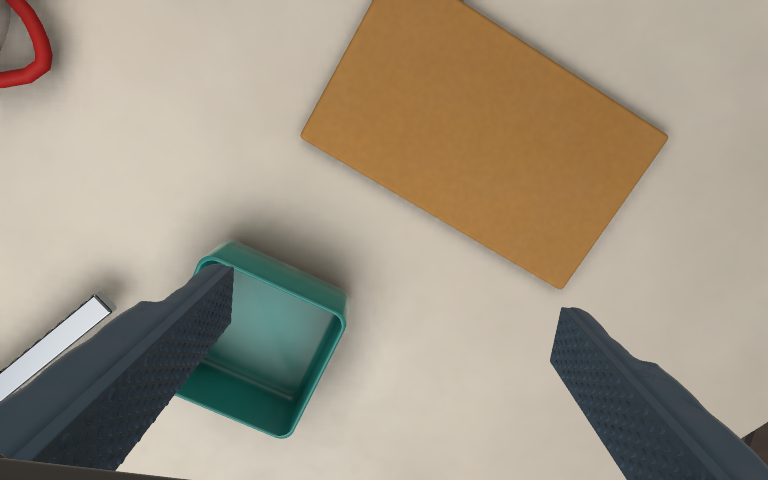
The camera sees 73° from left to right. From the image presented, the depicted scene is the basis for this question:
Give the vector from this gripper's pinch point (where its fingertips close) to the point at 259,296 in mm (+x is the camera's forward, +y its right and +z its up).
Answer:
(179, -97, -12)

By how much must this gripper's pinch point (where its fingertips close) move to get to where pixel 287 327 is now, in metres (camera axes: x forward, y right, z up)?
(0.185, -0.077, -0.036)

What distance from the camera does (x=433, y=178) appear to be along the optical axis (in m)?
0.360

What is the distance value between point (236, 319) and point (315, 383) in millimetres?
84

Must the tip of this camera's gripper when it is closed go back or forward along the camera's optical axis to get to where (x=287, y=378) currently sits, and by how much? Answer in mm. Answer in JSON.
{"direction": "forward", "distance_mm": 194}

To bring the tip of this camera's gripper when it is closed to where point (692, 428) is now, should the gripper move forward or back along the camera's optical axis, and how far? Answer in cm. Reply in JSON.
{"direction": "back", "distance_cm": 8.3}

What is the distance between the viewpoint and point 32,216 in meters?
0.374

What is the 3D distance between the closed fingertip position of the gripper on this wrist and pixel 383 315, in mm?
188

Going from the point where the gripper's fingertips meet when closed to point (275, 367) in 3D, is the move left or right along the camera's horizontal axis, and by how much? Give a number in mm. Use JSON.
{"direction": "left", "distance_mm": 88}

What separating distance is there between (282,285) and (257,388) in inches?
4.31

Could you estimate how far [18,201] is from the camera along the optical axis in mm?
371

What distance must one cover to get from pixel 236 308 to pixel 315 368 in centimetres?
7.4

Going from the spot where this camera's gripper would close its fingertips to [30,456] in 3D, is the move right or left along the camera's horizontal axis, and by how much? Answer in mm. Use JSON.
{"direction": "left", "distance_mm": 65}

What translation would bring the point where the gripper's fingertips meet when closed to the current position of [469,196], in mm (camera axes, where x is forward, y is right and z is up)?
(157, 56, 60)

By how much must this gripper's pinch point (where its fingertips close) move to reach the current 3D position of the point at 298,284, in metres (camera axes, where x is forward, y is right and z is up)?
(0.145, -0.062, 0.000)

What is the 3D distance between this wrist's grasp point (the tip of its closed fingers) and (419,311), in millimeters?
188

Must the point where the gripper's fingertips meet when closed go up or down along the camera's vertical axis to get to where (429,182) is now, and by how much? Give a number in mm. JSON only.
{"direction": "up", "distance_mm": 70}

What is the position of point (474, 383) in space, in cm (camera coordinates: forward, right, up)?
(40.5, 7.1, -11.2)

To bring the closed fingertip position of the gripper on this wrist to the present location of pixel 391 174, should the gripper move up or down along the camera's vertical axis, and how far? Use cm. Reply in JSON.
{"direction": "up", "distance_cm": 7.5}

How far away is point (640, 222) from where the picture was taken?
37.6 centimetres
